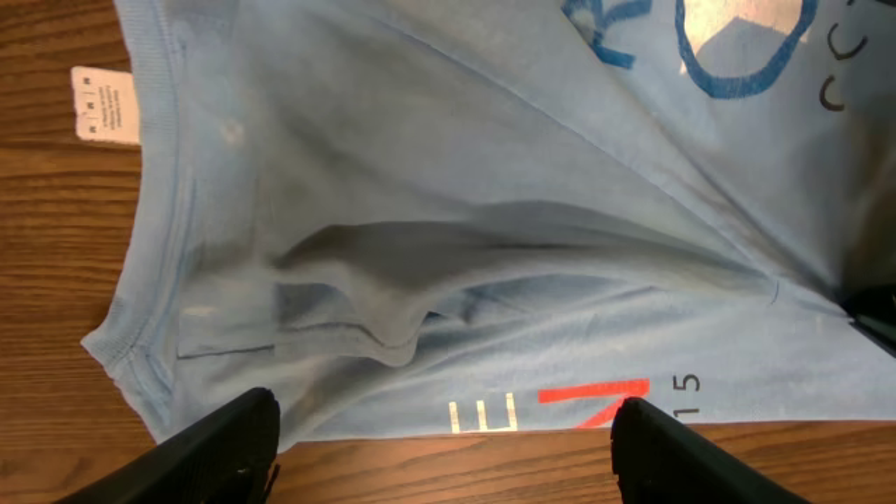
(1) Depth reading at the cloth? Use mm.
Solution: 180 mm
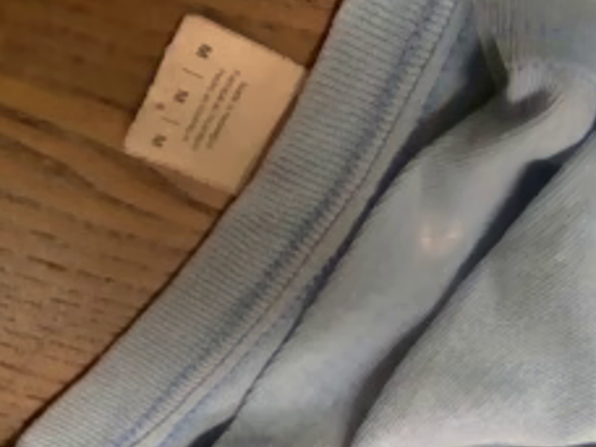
(2) Depth reading at the white label? Use mm.
Solution: 145 mm
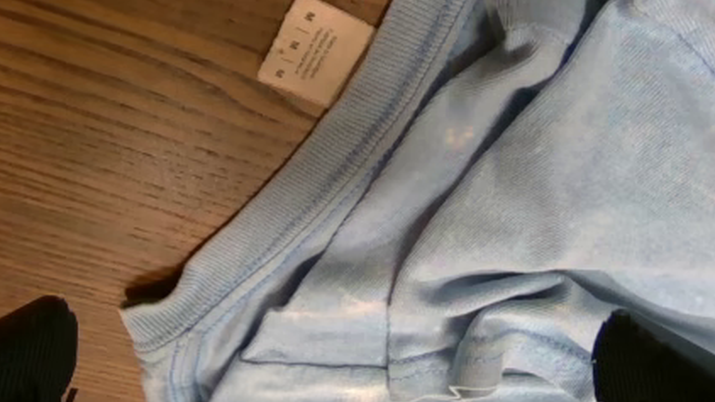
(3) Depth reading at the cloth? Use mm.
Solution: 145 mm
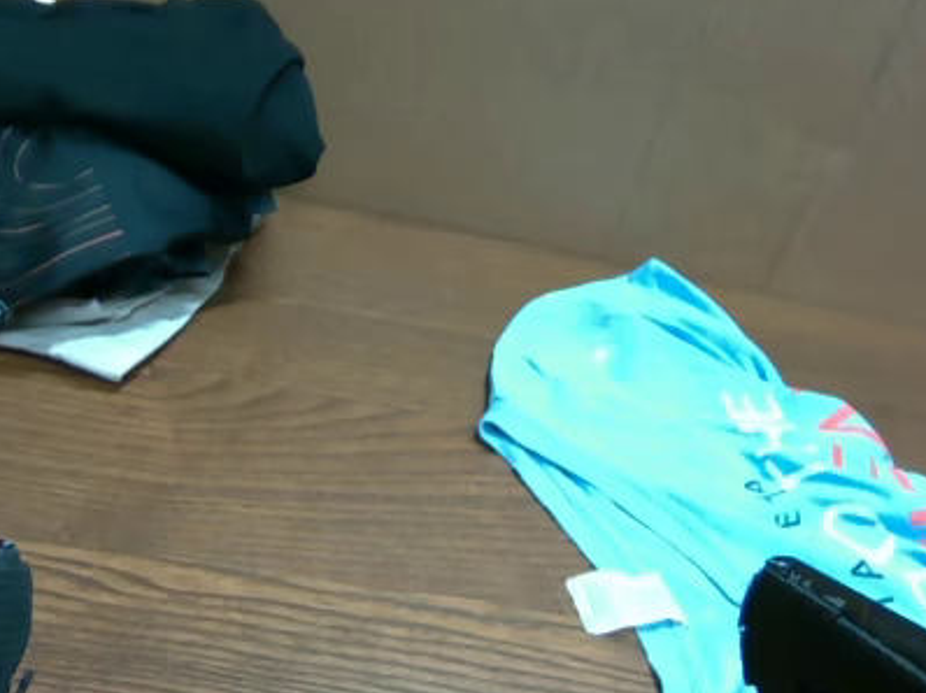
(4) Depth reading at the white label at column 620, row 598? Use mm.
Solution: 322 mm
